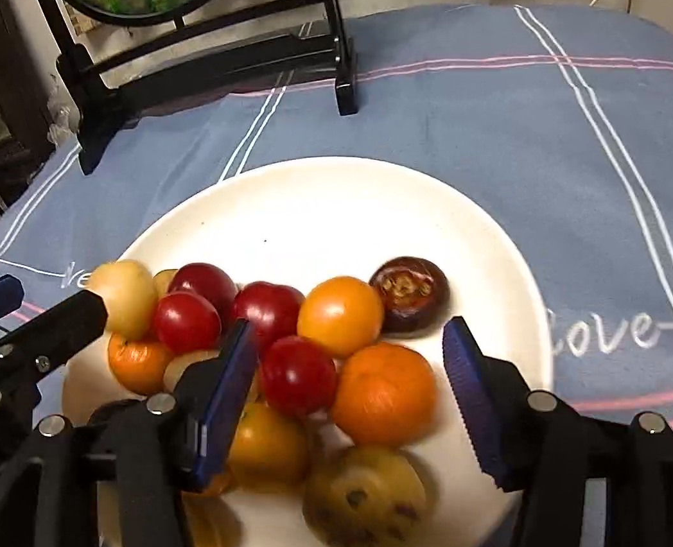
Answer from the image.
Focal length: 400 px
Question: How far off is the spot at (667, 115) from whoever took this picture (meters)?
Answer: Approximately 0.223 meters.

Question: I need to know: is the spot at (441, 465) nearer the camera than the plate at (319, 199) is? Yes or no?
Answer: yes

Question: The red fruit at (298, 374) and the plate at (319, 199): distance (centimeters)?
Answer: About 13.4 centimeters, straight-line.

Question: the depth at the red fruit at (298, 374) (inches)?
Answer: Approximately 5.5 inches.

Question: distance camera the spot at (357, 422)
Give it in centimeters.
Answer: Approximately 14.3 centimeters.

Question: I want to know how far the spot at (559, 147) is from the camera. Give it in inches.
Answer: Estimated at 9.4 inches.

